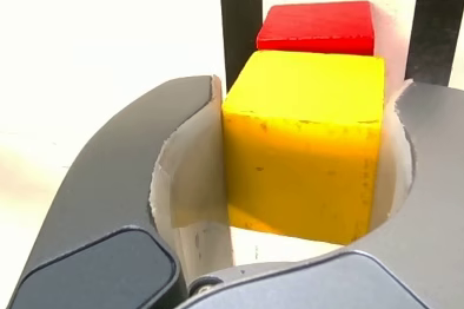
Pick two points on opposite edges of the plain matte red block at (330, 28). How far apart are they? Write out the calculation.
Real span ≈ 3.9 cm
Edges: (262, 28), (372, 28)
Span in pixels = 372 − 262 = 110 px
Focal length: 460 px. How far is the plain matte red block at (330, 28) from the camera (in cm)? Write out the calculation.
Depth = focal length × real span / span in pixels = 460 × 3.9 / 110 = 16.3 cm
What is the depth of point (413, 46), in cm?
19.1
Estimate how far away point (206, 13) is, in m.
0.203
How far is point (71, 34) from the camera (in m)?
0.224
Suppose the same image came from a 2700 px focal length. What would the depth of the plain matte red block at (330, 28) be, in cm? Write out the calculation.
Depth = focal length × real span / span in pixels = 2700 × 3.9 / 110 = 95.7 cm
